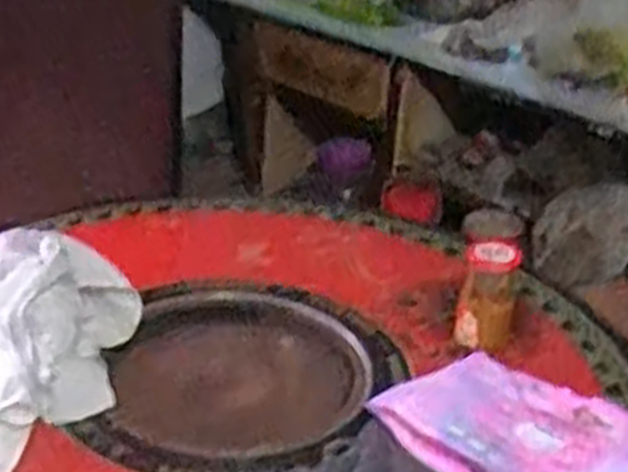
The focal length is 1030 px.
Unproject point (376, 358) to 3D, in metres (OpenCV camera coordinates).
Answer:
(0.066, 0.129, 1.100)

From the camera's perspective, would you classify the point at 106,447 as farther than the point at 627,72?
No

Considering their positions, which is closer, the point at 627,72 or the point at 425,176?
the point at 627,72

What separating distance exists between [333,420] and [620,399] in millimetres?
282

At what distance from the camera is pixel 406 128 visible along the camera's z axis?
1.887 meters

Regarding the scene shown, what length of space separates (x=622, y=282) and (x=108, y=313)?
0.575 metres

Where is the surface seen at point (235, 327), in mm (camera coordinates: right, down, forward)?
(-87, 102, 1136)

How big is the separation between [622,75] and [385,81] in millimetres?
435

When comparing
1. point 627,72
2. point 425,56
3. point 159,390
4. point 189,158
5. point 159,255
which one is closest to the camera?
point 159,390

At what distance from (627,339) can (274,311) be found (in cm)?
39.2

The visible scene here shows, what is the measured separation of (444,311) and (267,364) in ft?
0.688

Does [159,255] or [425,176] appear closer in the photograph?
[159,255]

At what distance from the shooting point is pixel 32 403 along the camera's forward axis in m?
0.941

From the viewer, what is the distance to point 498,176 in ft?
6.046

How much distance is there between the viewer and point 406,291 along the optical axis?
120.3 cm

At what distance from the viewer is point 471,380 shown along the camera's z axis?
3.360 ft

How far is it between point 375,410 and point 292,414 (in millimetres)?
140

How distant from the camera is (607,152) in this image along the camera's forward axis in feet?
5.639

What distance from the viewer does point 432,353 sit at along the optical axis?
110.6 cm

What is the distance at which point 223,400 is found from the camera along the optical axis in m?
1.082

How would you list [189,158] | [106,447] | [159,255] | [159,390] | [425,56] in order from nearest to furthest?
[106,447]
[159,390]
[159,255]
[425,56]
[189,158]

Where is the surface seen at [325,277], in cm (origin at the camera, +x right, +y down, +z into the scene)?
(1.4, 4.9, 123.8)

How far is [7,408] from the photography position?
91.8 centimetres
